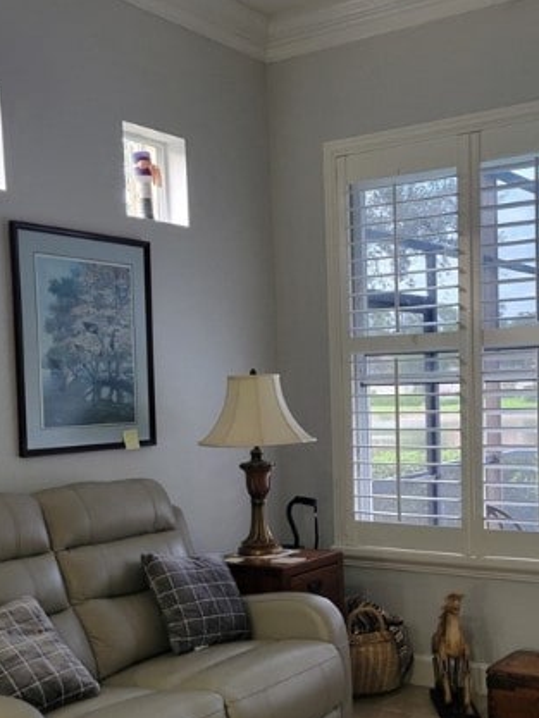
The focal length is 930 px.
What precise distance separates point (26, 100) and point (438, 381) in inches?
78.5

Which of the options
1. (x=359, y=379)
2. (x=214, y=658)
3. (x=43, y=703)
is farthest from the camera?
(x=359, y=379)

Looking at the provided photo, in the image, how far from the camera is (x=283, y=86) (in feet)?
15.5

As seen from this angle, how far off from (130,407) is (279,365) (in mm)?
1041

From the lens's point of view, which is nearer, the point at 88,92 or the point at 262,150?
the point at 88,92

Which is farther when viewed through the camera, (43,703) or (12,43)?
(12,43)

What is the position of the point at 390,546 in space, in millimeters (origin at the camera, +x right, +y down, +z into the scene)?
(562, 876, 4258)

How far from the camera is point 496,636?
3.96 m

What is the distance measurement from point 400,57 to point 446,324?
1234mm

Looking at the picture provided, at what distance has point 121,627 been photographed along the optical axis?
10.4 ft

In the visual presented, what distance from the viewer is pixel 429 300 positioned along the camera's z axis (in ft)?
13.6

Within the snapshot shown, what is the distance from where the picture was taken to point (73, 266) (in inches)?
145

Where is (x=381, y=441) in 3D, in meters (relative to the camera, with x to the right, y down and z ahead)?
(0.52, 0.38, 4.28)

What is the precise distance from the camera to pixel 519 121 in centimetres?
394

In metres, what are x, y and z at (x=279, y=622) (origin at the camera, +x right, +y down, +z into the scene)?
(0.04, 0.96, 3.33)

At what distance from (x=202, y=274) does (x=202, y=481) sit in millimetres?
934

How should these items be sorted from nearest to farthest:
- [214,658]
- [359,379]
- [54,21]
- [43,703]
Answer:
[43,703] < [214,658] < [54,21] < [359,379]

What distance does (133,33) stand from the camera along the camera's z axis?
159 inches

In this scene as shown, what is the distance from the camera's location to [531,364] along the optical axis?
3.85 meters

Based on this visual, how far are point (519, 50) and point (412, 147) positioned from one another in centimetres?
60

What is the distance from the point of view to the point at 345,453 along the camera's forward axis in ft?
14.5

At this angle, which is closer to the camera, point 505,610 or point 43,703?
point 43,703

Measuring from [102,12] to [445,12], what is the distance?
1.45 metres
